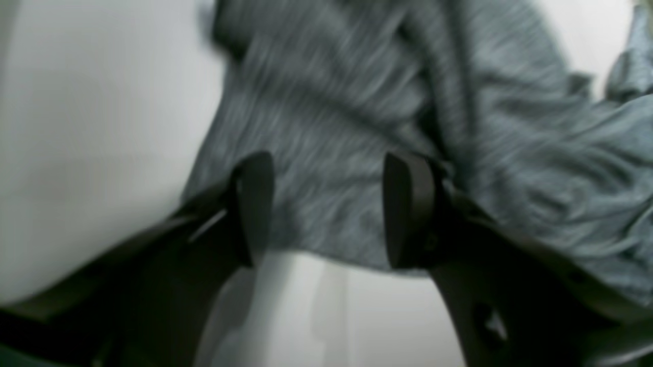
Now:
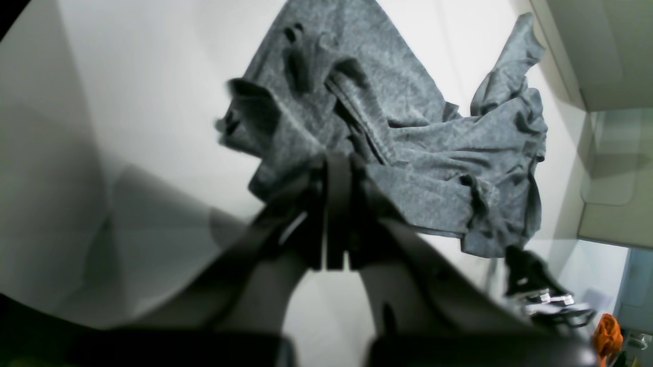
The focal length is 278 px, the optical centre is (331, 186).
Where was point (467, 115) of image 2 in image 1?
[602, 97]
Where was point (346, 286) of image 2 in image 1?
[392, 336]
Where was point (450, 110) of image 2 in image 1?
[579, 84]
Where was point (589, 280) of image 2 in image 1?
out of view
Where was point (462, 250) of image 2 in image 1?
hidden
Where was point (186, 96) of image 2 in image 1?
out of view
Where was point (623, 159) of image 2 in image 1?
out of view
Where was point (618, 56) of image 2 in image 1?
out of view
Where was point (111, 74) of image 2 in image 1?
out of view
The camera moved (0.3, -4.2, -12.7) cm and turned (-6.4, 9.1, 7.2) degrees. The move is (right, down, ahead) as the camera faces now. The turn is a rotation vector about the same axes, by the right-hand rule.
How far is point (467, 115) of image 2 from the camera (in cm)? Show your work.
Match in image 1: (602, 97)
Lens distortion: small
With the camera's turn undone = (602, 97) rotated by (6.4, -9.1, -7.2) degrees = (523, 47)
Parallax in y = 47 − 115 = -68 px
Pixels from centre = 47 − 186 = -139 px
Depth = (focal length × move down − pixels from centre × move ahead) / parallax = (278 × (-4.2) − (-139) × (-12.7)) / (-68) = (-1167.6 − 1765.3) / (-68) = -2932.9 / (-68) = 43.1 cm
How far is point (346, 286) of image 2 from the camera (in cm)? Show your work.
Match in image 1: (392, 336)
Lens distortion: small
With the camera's turn undone = (392, 336) rotated by (6.4, -9.1, -7.2) degrees = (360, 290)
Parallax in x = 360 − 346 = 14 px
Pixels from centre = 360 − 331 = 29 px
Depth = (focal length × move right − pixels from centre × move ahead) / parallax = (278 × 0.3 − 29 × (-12.7)) / 14 = (83.4 − (-368.3)) / 14 = 451.7 / 14 = 32.3 cm
